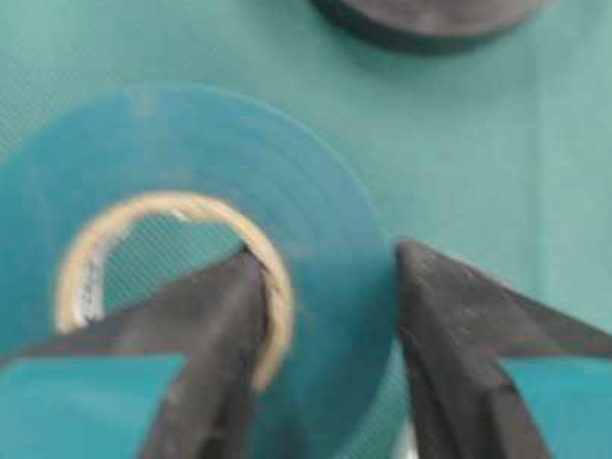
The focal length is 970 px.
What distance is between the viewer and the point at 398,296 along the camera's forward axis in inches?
5.77

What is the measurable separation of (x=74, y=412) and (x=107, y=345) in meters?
0.020

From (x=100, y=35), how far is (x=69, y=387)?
0.469ft

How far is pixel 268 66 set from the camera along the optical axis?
22.2cm

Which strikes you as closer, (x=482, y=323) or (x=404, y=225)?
(x=482, y=323)

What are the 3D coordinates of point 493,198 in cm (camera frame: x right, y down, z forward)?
(4.3, -0.7, 22.3)

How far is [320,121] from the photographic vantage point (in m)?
0.222

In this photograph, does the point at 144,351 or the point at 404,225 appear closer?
the point at 144,351

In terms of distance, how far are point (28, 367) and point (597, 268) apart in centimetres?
15.8

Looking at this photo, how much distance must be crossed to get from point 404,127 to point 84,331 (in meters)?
0.125

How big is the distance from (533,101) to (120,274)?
0.335ft

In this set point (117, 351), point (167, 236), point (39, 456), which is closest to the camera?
point (39, 456)

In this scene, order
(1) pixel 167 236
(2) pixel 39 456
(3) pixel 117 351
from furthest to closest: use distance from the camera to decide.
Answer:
(1) pixel 167 236 → (3) pixel 117 351 → (2) pixel 39 456

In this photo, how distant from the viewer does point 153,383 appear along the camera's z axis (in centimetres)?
9.3

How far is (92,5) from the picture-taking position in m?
0.221

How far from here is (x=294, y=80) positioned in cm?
22.2

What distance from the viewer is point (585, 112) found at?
0.226 m

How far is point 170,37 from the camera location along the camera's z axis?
0.726ft

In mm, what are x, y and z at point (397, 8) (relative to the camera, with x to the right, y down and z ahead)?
(19, -47, 206)

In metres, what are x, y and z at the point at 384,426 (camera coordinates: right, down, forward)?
(0.018, 0.044, 0.217)

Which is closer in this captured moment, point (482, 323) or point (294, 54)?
point (482, 323)

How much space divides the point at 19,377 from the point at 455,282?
0.064m

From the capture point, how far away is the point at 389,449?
217 mm
